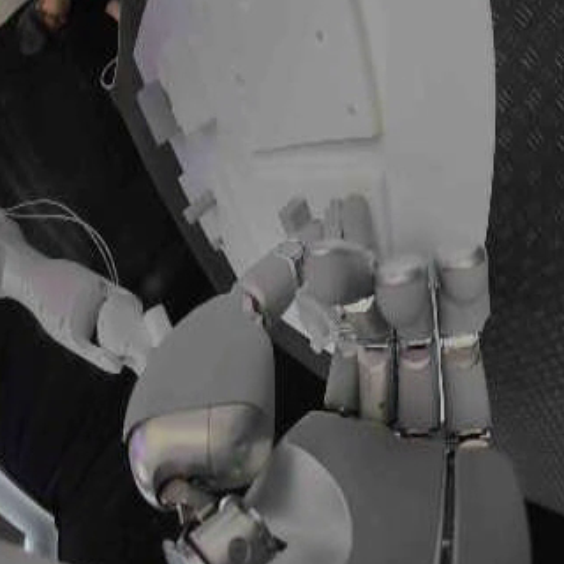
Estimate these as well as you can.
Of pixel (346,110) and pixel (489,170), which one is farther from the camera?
pixel (346,110)
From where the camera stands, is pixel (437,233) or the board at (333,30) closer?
the board at (333,30)
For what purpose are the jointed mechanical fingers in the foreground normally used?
Grasping and handling objects
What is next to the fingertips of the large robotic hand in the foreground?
A large pale panel
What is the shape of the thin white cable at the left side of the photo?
Curved, like an arc
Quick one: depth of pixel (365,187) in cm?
approximately 11 cm
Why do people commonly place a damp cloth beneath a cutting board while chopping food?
The damp cloth keeps the cutting board from sliding on the counter.
